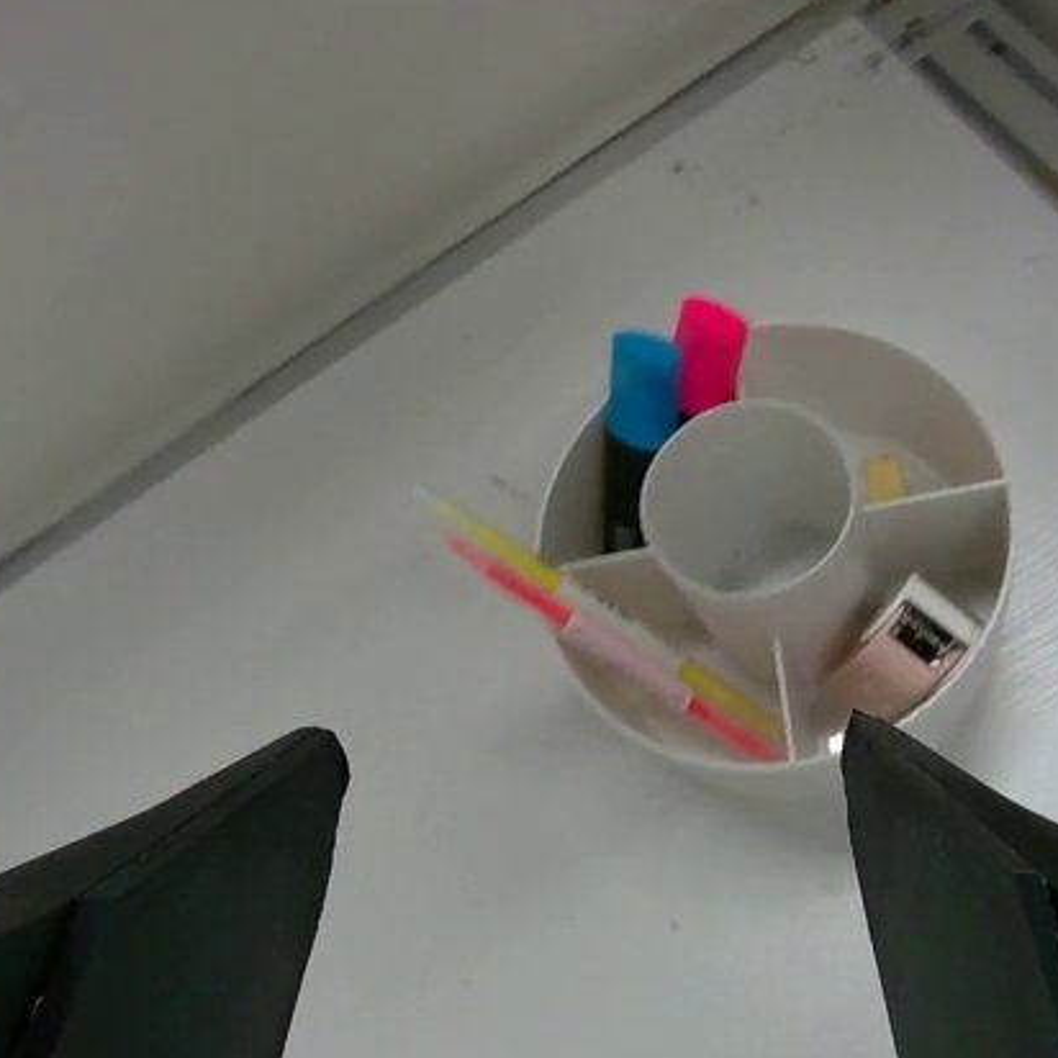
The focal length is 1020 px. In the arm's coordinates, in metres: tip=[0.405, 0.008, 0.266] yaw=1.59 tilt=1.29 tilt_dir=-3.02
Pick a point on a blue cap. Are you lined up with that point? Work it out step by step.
Blue cap: at (648, 363)
Where the gripper would land if lowered straight down: (827, 914)
Error right in the image ≈ -0.025 m
Error up in the image ≈ 0.154 m
Image right, in the arm's axes = (cos(yaw), sin(yaw)) = (cos(1.59), sin(1.59)) = (-0.019, 1.000)
Image up, in the arm's axes = (-sin(yaw), cos(yaw)) = (-1.000, -0.019)
Move = error right · image right + error up · image up = -0.025 · (-0.019, 1.000) + 0.154 · (-1.000, -0.019) = (-0.154, -0.028) m
Goal = tip + move = (0.405, 0.008) + (-0.154, -0.028) = (0.251, -0.020) m
Distance to move = √((-0.154)² + (-0.028)²) = 0.157 m
Lined up (within 0.02 m)? 0.157 ≥ 0.02, so no
